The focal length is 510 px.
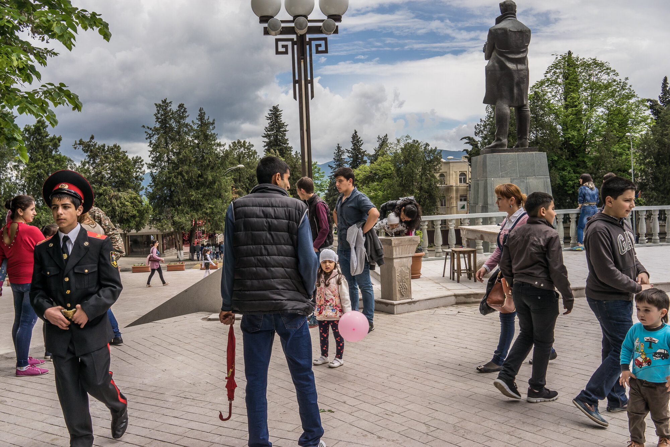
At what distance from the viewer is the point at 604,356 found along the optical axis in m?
4.11

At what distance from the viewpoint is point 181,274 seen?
23688 mm

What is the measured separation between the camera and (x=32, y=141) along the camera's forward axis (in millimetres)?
58438

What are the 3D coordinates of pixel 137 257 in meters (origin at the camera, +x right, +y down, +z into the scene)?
(-24.74, 4.28, 64.12)

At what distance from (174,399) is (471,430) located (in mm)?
2742

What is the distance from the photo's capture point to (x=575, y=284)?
9219 mm

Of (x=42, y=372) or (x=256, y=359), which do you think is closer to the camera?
(x=256, y=359)

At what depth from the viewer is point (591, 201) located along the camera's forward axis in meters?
12.8

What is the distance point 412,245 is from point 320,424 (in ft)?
16.1

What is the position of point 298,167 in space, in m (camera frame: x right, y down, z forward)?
(-5.26, -8.14, 74.06)

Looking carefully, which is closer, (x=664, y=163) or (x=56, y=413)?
(x=56, y=413)

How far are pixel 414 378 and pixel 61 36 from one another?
6.62 meters

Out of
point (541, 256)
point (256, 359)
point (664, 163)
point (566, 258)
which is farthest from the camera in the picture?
point (664, 163)

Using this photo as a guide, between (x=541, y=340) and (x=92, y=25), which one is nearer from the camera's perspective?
(x=541, y=340)

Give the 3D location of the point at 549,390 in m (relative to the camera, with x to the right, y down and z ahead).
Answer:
(1.88, 1.47, 4.49)

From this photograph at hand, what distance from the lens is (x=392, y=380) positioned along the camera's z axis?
5156 mm

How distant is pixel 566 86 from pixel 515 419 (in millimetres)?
48167

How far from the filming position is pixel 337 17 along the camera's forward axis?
8.24 meters

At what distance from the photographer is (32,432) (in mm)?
4203

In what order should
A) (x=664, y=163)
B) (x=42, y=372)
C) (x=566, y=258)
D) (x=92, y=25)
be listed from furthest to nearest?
(x=664, y=163) > (x=566, y=258) > (x=92, y=25) > (x=42, y=372)

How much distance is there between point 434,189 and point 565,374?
2381 inches

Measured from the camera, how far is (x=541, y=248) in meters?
4.31

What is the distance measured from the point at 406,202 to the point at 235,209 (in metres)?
5.45
